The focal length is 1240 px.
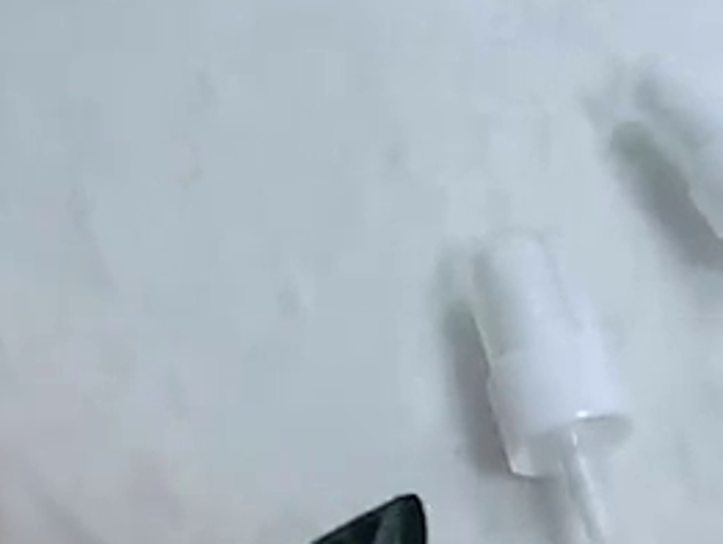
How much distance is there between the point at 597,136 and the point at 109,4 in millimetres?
111

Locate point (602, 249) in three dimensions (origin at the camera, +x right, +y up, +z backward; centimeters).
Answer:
(4.6, 0.4, -23.8)

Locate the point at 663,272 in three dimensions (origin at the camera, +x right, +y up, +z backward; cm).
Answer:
(5.7, 0.0, -23.4)

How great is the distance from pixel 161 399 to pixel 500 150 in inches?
3.25

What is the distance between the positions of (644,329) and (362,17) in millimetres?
94

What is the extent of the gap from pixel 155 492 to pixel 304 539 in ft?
0.10

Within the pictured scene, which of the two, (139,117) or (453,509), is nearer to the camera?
(453,509)

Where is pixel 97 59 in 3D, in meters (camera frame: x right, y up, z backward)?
(-0.055, 0.044, -0.280)

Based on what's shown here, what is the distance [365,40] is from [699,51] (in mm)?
70

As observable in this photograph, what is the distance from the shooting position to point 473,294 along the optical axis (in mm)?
228

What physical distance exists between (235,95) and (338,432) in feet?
0.26

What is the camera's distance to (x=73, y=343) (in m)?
0.25

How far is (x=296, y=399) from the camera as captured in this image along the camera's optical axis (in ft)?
0.77

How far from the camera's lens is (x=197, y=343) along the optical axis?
0.24 metres

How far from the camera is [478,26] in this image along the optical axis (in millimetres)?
267

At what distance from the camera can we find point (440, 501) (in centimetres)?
22.0

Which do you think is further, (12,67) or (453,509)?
(12,67)

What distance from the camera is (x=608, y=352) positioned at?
22.8 cm

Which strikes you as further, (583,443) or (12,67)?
(12,67)

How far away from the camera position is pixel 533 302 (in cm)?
21.7

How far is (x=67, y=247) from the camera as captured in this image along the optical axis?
25.9 cm
